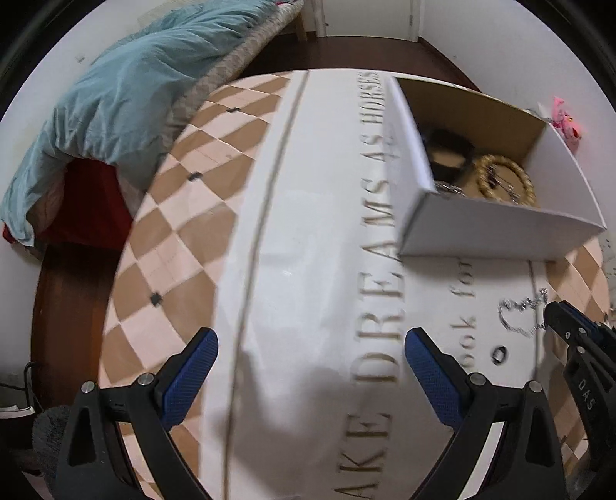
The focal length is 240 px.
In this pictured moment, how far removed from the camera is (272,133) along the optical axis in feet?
0.697

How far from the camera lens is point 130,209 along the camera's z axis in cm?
30.3

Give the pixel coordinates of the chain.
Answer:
[519, 314]

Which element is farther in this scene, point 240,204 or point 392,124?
point 240,204

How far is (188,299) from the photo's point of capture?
157mm

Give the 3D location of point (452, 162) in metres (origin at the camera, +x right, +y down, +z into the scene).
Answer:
(0.131, -0.091, 0.174)

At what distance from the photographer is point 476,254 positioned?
13.6 centimetres

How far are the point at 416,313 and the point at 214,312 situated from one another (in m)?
0.134

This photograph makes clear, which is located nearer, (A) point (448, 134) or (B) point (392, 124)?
(B) point (392, 124)

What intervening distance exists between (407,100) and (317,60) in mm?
1595

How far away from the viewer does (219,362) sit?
138mm

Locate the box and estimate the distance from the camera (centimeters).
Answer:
[496, 231], 10.3 centimeters

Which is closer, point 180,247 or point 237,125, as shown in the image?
point 180,247

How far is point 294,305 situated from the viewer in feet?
0.483

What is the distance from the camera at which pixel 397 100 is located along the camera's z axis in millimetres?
113

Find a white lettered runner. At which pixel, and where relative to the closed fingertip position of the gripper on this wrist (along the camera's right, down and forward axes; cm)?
(308, 231), offset (-0.1, -5.6, 3.5)

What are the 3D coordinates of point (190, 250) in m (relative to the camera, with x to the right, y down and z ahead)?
(-0.095, -0.009, 0.171)

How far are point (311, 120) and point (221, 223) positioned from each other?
0.141 meters

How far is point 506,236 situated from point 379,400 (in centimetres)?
12.6

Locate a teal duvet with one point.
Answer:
[115,85]

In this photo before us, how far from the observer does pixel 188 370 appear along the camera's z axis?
3.08 inches
